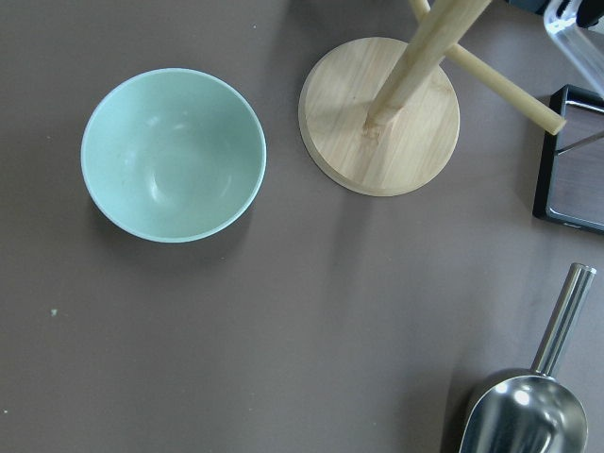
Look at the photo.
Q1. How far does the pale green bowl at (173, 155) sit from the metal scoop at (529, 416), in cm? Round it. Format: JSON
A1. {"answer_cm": 36}

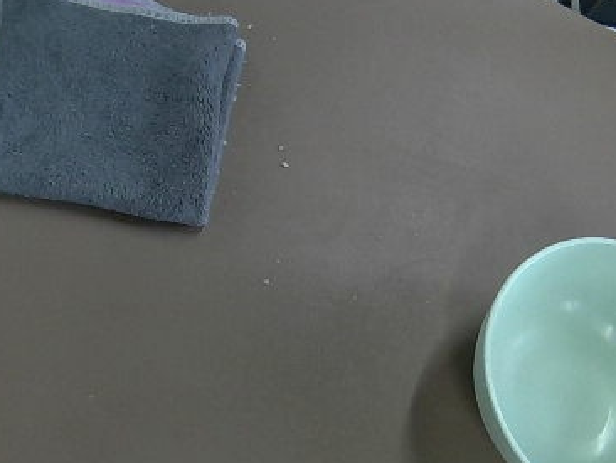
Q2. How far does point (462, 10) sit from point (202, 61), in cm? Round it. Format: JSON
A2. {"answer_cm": 17}

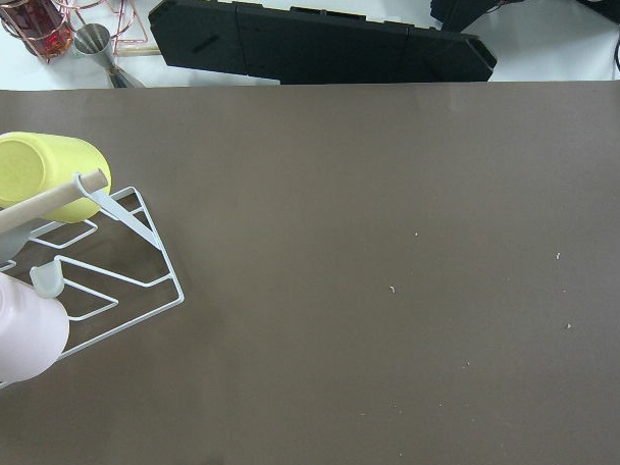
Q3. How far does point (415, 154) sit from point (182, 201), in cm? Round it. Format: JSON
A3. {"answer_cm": 26}

